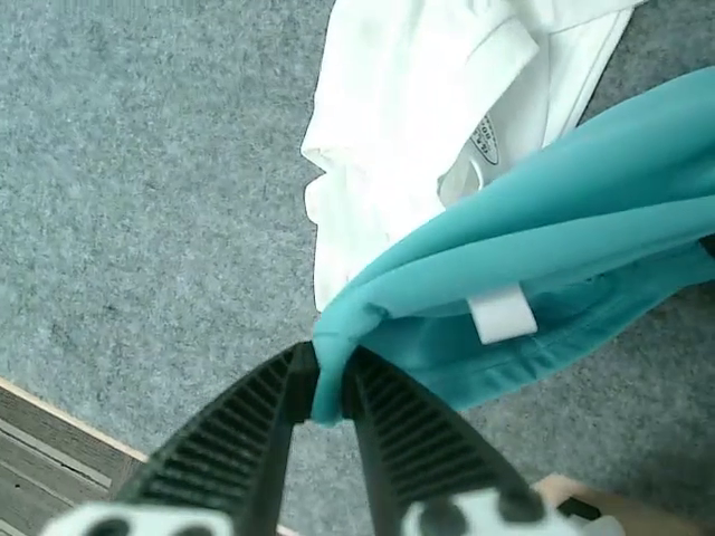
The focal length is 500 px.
what is distance of the counter located at <135, 223> to the camera
[A] 8.5 cm
[B] 58.9 cm
[C] 30.9 cm
[D] 16.2 cm
Answer: C
the camera and the spot at pixel <202, 86> less than 10 cm apart?
[A] No
[B] Yes
Answer: A
how far is it the spot at pixel <36, 286> to the counter located at <135, 223>
[A] 17.7 cm
[B] 8.6 cm
Answer: B
Would you say the spot at pixel <622, 439> sits under 60 cm away from the camera?
[A] Yes
[B] No
Answer: A
What is the depth value of the spot at pixel <89, 409>?
[A] 31.9 cm
[B] 65.2 cm
Answer: A
Using depth, how far is the spot at pixel <66, 210> from the spot at pixel <89, 409>?
[A] 25.3 cm
[B] 12.7 cm
[C] 9.0 cm
[D] 17.9 cm
Answer: B
